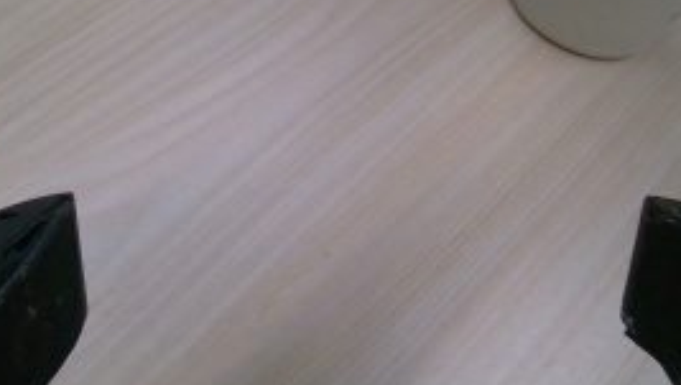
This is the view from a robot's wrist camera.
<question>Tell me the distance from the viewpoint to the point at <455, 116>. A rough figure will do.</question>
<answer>Its depth is about 9 inches.</answer>
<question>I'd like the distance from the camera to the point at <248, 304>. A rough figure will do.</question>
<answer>Somewhere near 8 inches.</answer>
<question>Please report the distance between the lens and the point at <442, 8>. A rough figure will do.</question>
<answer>I'd say 11 inches.</answer>
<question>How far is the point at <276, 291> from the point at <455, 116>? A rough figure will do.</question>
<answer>~4 inches</answer>
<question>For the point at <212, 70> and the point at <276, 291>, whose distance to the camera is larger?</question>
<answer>The point at <212, 70>, I'd say.</answer>
